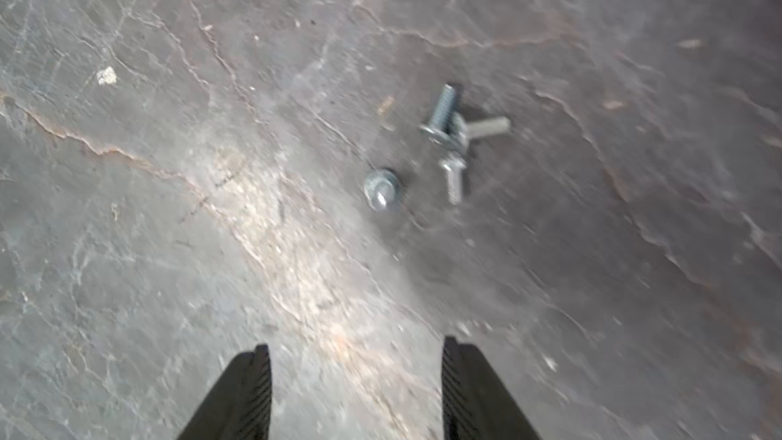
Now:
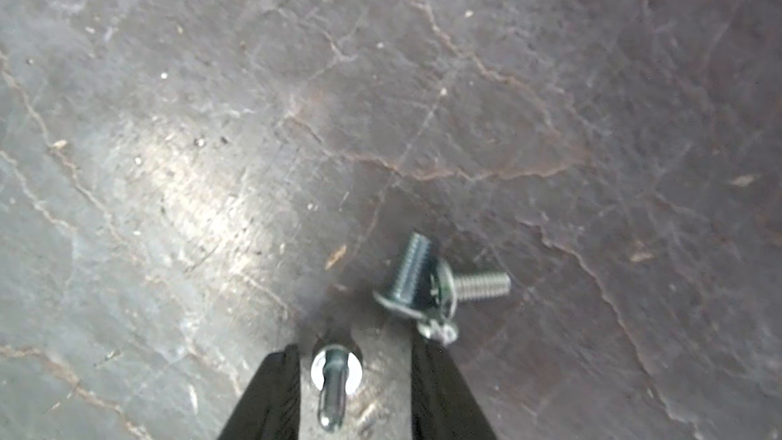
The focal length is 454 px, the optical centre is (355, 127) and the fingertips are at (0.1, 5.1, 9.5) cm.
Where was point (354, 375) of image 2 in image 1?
[394, 194]
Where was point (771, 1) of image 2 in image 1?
out of view
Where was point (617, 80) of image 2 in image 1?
out of view
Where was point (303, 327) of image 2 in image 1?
[360, 158]
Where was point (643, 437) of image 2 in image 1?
[624, 257]
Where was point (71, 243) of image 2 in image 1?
[209, 96]
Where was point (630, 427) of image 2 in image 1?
[613, 248]
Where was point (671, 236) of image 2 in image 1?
[635, 88]
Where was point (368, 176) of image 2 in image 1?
[409, 45]
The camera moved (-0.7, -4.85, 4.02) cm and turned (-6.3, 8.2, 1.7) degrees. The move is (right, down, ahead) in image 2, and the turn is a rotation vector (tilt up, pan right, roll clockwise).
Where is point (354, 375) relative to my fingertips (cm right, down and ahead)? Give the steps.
In image 1: (394, 194)
Lens distortion: small
Without the rotation = (394, 194) rotated by (6.3, -8.2, -1.7) degrees = (330, 143)
Parallax in y = 143 - 375 = -232 px
Pixels from centre = 143 - 127 = 16 px
Depth = (focal length * move down - pixels from centre * move ahead) / parallax = (454 * (-4.85) - 16 * 4.02) / (-232) = (-2201.9 - 64.32) / (-232) = -2266.22 / (-232) = 9.8 cm
Right of the camera ≈ 0.0 cm
Down from the camera ≈ 5.0 cm
From the fingertips = (right, down, depth) - fingertips = (0.0, 5.0, 9.8) - (0.1, 5.1, 9.5) = (-0.1, -0.1, 0.3) cm
Would closing now pinch that exact spot? yes
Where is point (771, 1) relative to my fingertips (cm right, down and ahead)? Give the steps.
In image 1: out of view, so can't triangulate
Depth by eye ≈ 8.8 cm
Right of the camera ≈ 8.1 cm
Down from the camera ≈ -2.3 cm
From the fingertips = (right, down, depth) - fingertips = (8.1, -2.3, 8.8) - (0.1, 5.1, 9.5) = (8.0, -7.4, -0.7) cm
Would closing now pinch that exact spot? no
